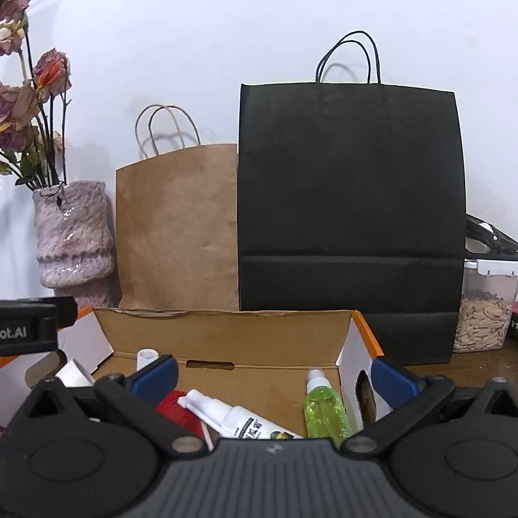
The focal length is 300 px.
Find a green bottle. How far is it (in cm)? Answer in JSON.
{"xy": [326, 419], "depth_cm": 20.7}
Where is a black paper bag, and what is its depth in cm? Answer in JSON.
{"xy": [351, 179], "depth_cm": 29.1}
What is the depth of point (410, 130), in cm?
26.6
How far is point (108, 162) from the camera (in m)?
0.419
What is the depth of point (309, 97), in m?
0.278
